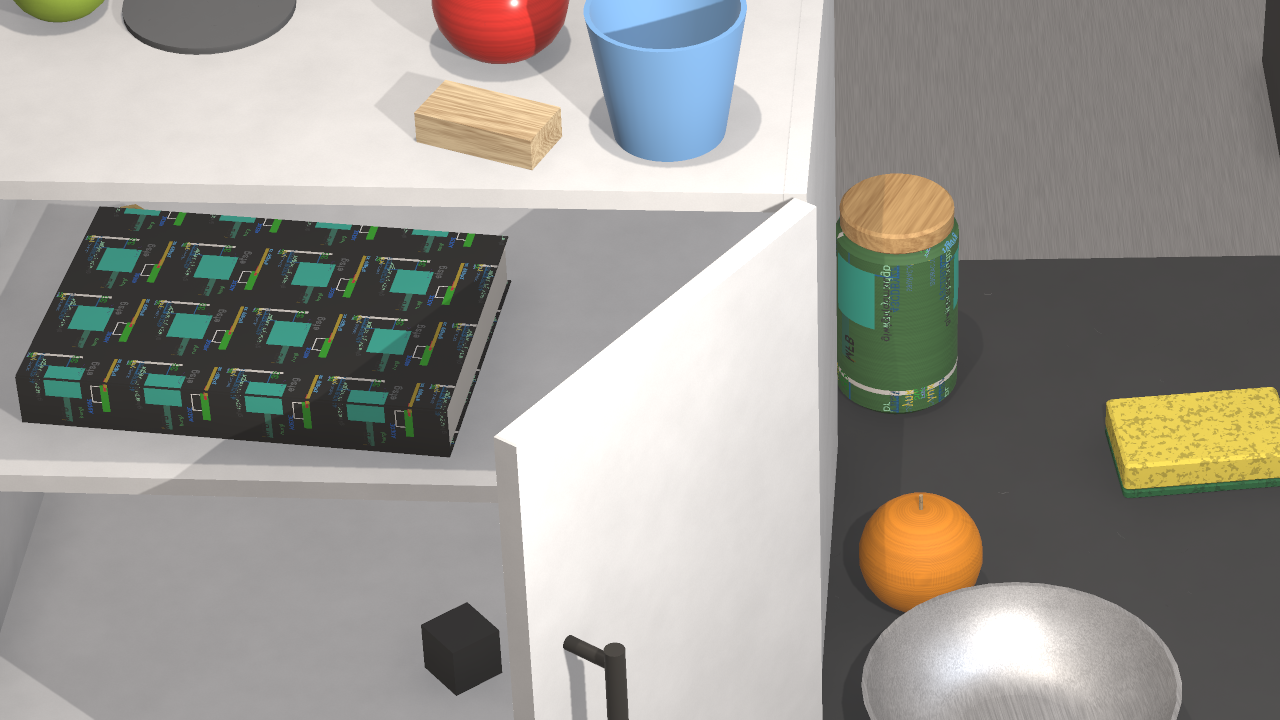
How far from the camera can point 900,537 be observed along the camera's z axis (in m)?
2.404

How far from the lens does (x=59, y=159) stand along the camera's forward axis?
2.141 metres

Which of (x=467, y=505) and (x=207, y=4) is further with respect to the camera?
(x=467, y=505)

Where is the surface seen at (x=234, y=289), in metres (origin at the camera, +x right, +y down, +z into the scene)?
(-0.232, -0.040, 2.324)

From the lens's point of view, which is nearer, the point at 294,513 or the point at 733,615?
the point at 733,615

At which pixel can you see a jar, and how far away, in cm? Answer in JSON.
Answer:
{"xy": [897, 293], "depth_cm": 253.9}

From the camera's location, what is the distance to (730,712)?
2.199m

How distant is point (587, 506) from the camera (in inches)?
78.80

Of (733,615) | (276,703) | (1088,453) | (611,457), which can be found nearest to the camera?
(611,457)

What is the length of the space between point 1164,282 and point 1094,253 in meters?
1.383

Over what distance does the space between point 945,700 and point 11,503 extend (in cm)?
57.9

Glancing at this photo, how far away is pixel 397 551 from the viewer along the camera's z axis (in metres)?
2.491

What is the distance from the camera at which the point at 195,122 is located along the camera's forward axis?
216.5 cm

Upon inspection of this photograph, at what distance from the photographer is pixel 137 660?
2.417 m

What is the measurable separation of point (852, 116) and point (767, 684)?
6.997 ft

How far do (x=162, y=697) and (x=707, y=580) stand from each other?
42.0cm

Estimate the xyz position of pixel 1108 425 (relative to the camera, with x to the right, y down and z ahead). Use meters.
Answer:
(0.296, 0.041, 2.563)

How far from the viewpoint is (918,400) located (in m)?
2.592
